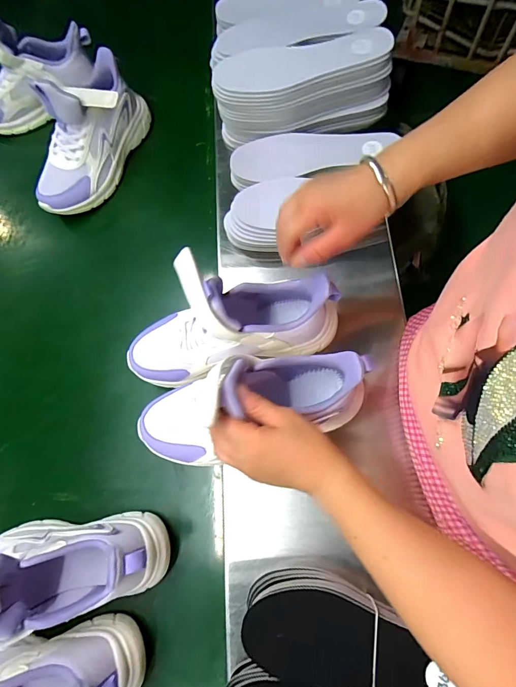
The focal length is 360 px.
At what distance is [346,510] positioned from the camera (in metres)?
0.27

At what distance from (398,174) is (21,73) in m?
0.66

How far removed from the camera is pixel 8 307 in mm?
566

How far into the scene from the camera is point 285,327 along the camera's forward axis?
1.228ft

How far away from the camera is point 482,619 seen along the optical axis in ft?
0.74

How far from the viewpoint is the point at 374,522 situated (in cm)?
26.5

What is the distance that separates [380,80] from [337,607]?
2.034ft

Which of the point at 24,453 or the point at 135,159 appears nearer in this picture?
the point at 24,453

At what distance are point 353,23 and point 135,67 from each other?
38.29 inches

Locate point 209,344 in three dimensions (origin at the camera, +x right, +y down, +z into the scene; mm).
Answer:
(-52, 1, 388)

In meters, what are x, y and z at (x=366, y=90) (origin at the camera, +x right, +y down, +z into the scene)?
(0.148, -0.346, 0.495)

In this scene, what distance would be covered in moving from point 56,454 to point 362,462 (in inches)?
17.11

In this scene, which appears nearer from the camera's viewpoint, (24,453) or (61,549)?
(61,549)

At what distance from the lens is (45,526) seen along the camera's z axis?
432 millimetres

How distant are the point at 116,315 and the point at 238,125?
1.085ft

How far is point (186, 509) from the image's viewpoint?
452 mm

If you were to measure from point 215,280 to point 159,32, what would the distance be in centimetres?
115.3

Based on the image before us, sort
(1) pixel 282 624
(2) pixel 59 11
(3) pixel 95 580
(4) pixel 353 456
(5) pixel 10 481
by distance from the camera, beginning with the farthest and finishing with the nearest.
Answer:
(2) pixel 59 11 → (4) pixel 353 456 → (5) pixel 10 481 → (3) pixel 95 580 → (1) pixel 282 624

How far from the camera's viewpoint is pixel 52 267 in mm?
580

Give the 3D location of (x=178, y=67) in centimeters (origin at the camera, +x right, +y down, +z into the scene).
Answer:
(-25.9, -90.0, 118.3)

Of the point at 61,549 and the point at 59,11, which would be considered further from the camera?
the point at 59,11

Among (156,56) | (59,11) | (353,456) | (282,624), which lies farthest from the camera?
(156,56)

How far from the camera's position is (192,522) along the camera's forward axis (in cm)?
44.8
